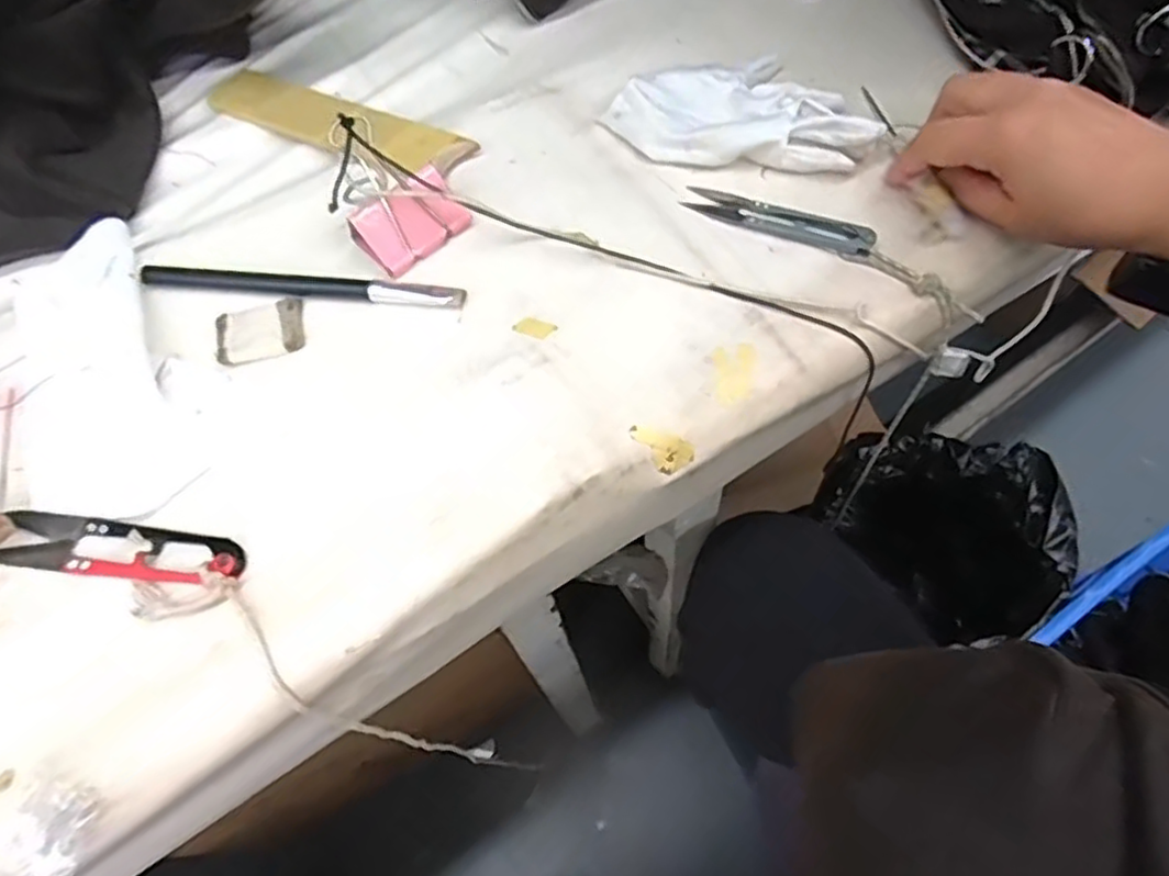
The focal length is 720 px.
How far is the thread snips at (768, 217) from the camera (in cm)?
38.5
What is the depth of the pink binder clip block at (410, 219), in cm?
35.6
